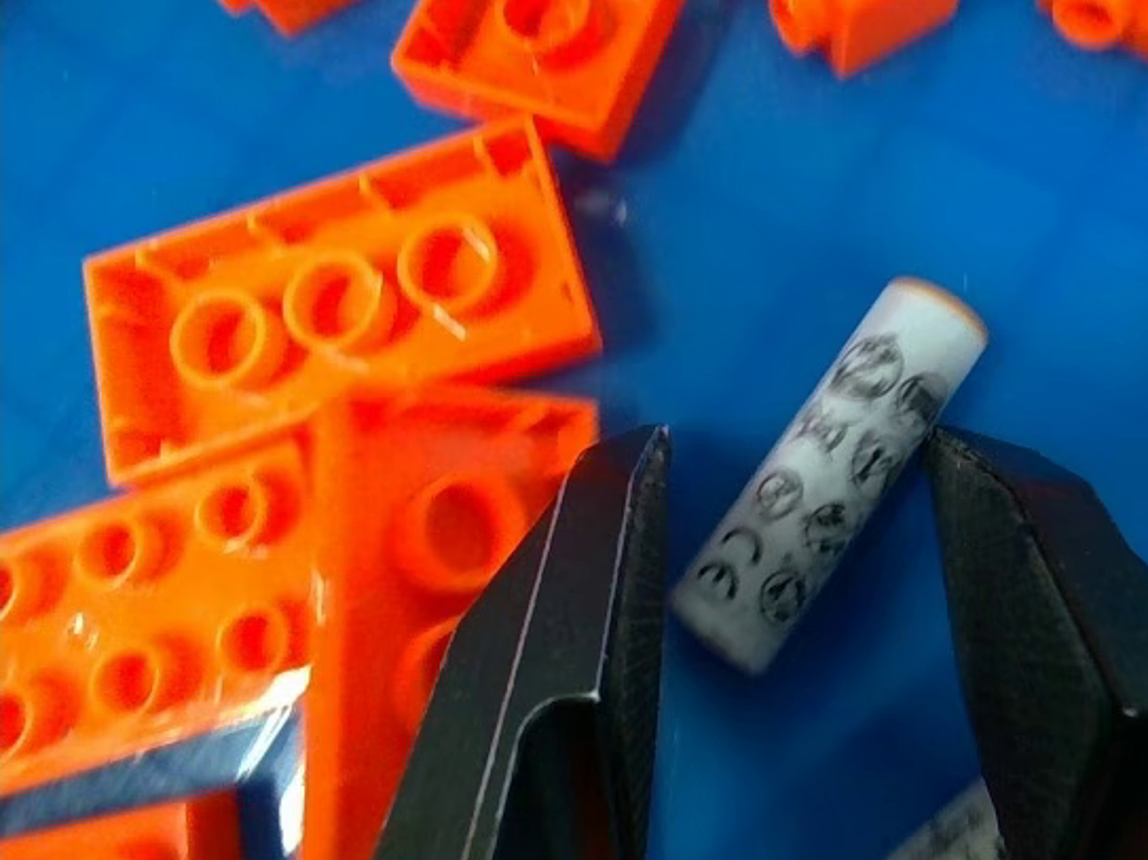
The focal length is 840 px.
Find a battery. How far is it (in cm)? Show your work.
Position in the image: (836, 503)
Endpoints: (709, 644), (952, 293)
Span in pixels = √((952 - 709)² + (644 - 293)²) = 427 px
Actual span ≈ 5.2 cm
Distance = focal length · actual span / span in pixels = 840 · 5.2 / 427 = 10.2 cm
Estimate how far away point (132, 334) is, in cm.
10.7
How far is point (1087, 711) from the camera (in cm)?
6.1
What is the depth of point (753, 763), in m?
0.10
